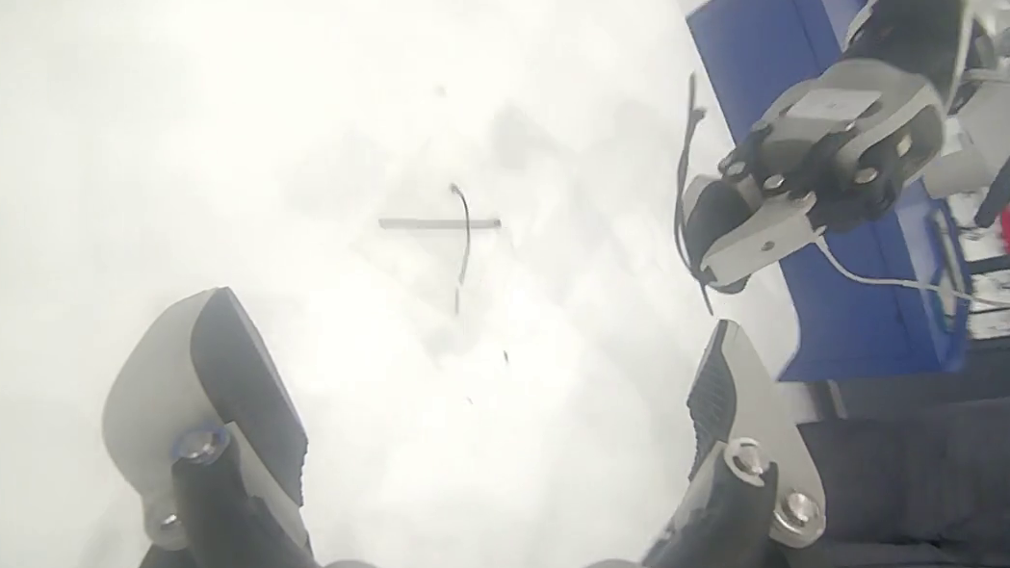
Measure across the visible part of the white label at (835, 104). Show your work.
Physical size ≈ 3.7 cm
Edge pixels: (794, 104), (873, 104)
Apparent size = 873 - 794 = 79 px
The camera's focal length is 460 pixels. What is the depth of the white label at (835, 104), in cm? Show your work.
Distance = focal length · physical size / apparent size = 460 · 3.7 / 79 = 21.5 cm
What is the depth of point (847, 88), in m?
0.21
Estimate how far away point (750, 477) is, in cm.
8.1
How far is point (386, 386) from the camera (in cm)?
28.4
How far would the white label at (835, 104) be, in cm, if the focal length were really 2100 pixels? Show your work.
Distance = focal length · physical size / apparent size = 2100 · 3.7 / 79 = 98.4 cm
